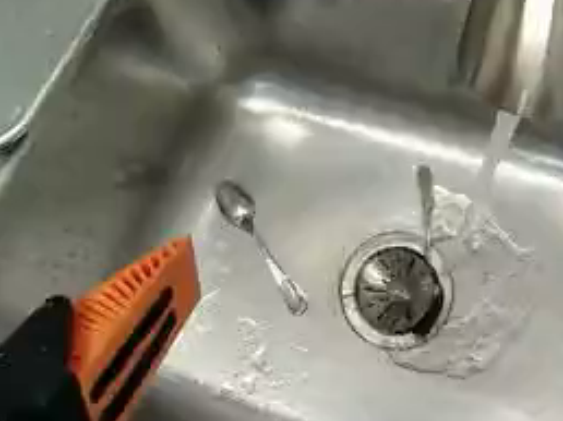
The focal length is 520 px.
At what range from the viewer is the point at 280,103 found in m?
0.583

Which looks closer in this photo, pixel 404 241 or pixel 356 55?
pixel 356 55

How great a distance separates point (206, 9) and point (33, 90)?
0.511 ft

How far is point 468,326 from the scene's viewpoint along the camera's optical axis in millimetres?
508

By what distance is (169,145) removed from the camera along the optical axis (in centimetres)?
54.7

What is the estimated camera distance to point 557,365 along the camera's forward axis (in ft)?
1.550

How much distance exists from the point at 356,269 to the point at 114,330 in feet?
1.376

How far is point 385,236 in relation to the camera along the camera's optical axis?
1.795 feet

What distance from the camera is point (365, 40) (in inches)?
18.14

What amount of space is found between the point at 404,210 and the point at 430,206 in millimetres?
28

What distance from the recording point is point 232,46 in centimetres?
53.2

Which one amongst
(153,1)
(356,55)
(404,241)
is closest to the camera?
(153,1)

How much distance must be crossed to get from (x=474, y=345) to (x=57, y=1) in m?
0.471

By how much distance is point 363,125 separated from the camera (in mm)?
559

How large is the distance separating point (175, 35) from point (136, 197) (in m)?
0.153

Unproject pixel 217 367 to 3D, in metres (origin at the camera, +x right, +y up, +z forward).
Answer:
(-0.056, -0.148, 0.557)

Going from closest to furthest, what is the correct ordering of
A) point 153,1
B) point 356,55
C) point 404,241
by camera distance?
point 153,1 < point 356,55 < point 404,241

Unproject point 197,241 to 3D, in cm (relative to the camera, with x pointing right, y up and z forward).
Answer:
(-8.2, -3.0, 58.6)

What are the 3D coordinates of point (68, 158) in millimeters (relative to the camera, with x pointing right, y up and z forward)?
(-157, 42, 440)

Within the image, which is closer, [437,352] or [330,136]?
[437,352]

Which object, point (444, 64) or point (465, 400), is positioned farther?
point (465, 400)

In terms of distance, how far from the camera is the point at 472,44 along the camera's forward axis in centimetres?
17.3

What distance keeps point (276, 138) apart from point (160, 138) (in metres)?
0.121
